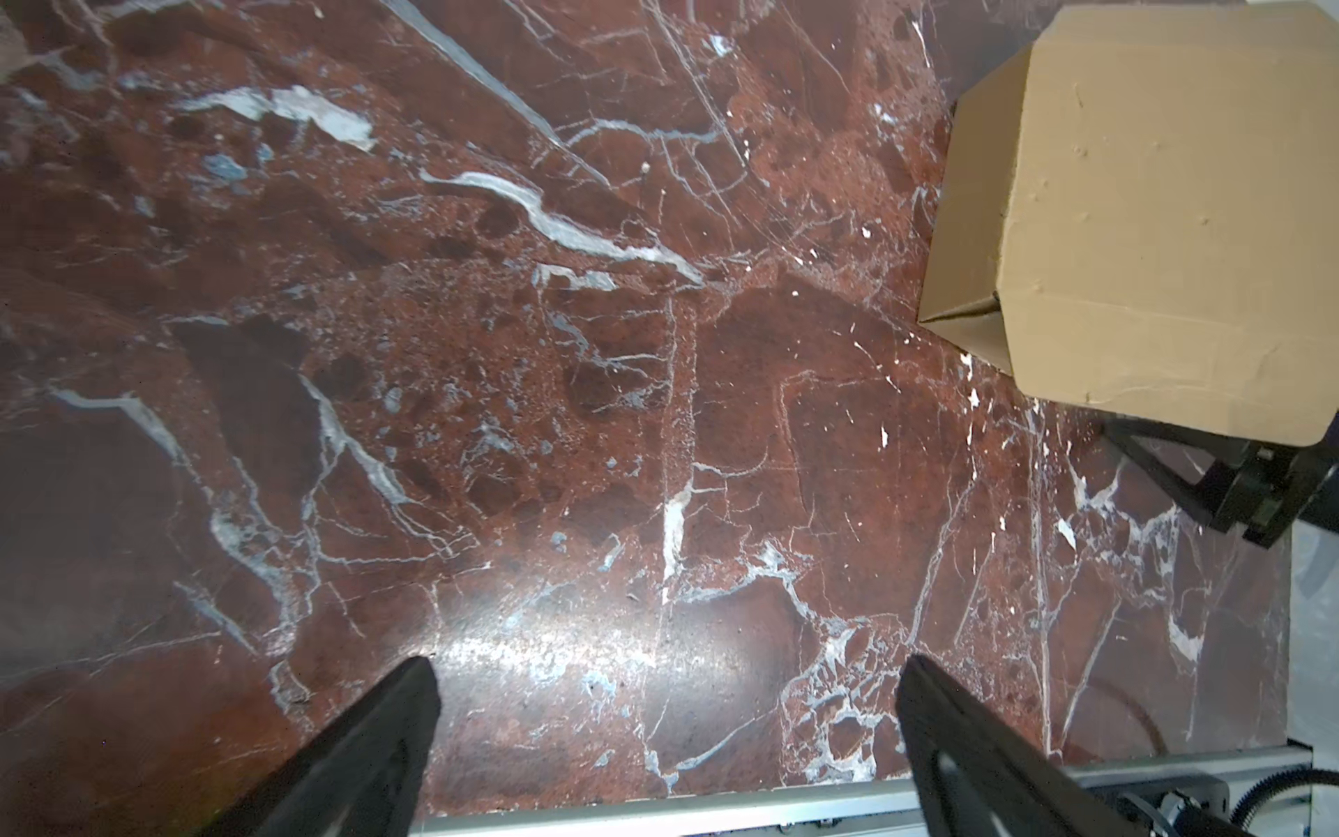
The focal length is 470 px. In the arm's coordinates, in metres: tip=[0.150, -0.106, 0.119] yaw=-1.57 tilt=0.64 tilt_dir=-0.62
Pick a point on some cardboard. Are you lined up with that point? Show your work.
Cardboard: at (1132, 271)
Going straight down, the gripper lands at: (554, 555)
Offset right in the image ≈ 0.243 m
Offset up in the image ≈ 0.117 m
Image right, in the arm's axes = (cos(yaw), sin(yaw)) = (cos(-1.57), sin(-1.57)) = (0.001, -1.000)
Image up, in the arm's axes = (-sin(yaw), cos(yaw)) = (1.000, 0.001)
Move = offset right × image right + offset up × image up = 0.243 × (0.001, -1.000) + 0.117 × (1.000, 0.001) = (0.117, -0.243) m
New position = tip + move = (0.150, -0.106) + (0.117, -0.243) = (0.267, -0.349) m
Distance to move = √(0.117² + (-0.243)²) = 0.270 m
Lined up (within 0.02 m)? 0.270 ≥ 0.02, so no
